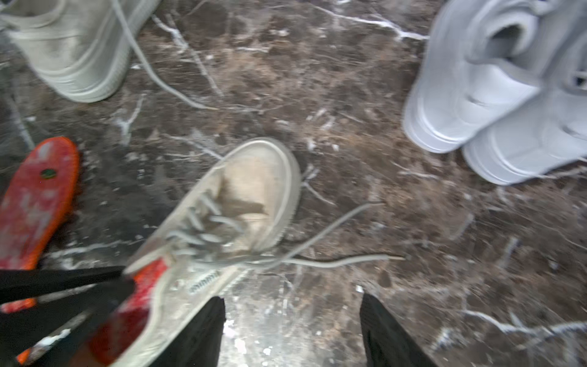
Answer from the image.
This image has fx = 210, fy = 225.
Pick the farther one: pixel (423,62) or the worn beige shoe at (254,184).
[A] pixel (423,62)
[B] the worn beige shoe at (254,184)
[A]
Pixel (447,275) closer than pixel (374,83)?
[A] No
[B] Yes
[B]
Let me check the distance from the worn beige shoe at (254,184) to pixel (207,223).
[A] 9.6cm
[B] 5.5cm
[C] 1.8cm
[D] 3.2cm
[B]
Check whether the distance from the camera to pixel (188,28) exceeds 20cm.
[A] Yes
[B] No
[A]
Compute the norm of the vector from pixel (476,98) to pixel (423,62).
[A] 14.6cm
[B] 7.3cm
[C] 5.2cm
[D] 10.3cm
[A]
